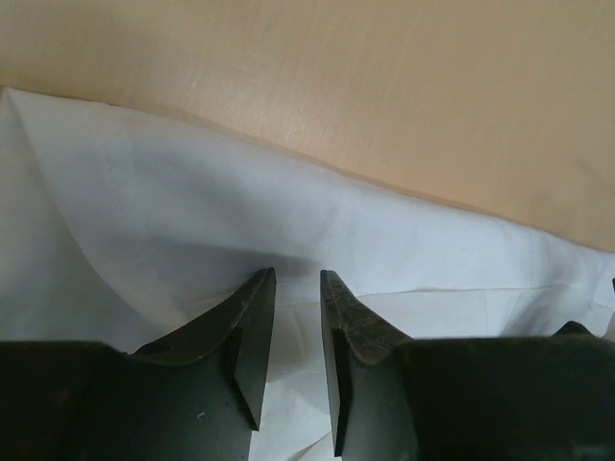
Question: What's the length of the vector from the surface at 86,130 to the surface at 209,29?
Answer: 45 mm

Question: What's the length of the vector from the surface at 130,230 to the surface at 77,100?
Answer: 40 mm

Question: What's the length of the vector from the surface at 252,158 to the surface at 601,316?
Answer: 389 mm

Question: What's the camera's distance to the surface at 77,100?
Answer: 97 mm

Question: Tell me the distance from the camera to the surface at 130,230.
Answer: 117 mm

Question: From the camera, how far is the surface at 489,70?
Answer: 189 mm

Question: Distance of the surface at 601,316 from camera < 220 mm?
Answer: no

Question: How far does the surface at 209,29 lie from the point of view of this shot?
Answer: 109 mm

